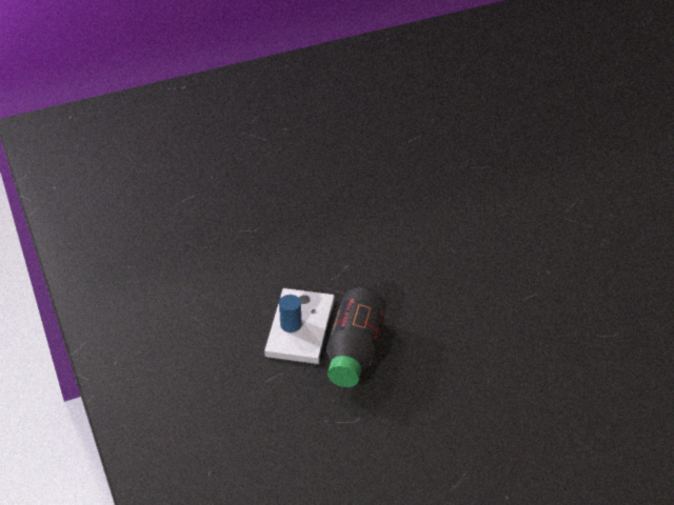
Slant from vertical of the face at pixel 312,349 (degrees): 90
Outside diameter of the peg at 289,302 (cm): 2.2
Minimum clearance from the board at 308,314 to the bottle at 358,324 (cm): 1.2
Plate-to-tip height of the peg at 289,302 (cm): 3.3
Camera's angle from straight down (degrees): 46
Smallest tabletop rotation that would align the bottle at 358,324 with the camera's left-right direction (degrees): 77
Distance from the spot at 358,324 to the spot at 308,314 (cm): 7.9
